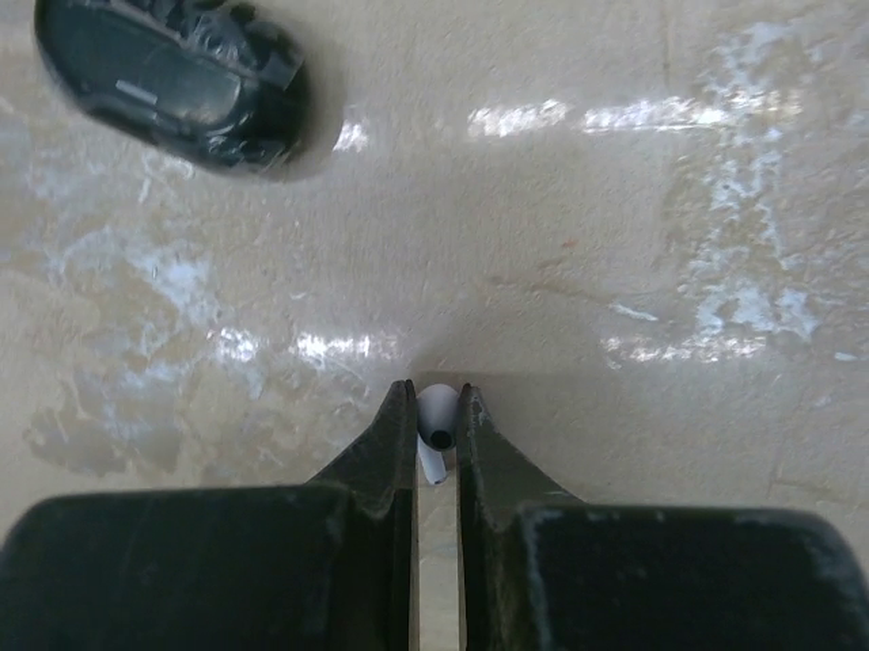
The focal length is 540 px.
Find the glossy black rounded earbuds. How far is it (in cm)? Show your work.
Location: (170, 83)
Edges: (60, 85), (304, 85)
Size in the image = 304 - 60 = 244 px
Real size ≈ 5.7 cm
Distance from the camera = focal length * real size / size in the image = 540 * 5.7 / 244 = 12.6 cm
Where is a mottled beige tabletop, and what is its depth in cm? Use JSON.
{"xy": [640, 244], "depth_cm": 13.5}
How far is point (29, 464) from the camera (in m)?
0.19
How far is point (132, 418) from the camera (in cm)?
17.4
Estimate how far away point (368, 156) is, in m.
0.14
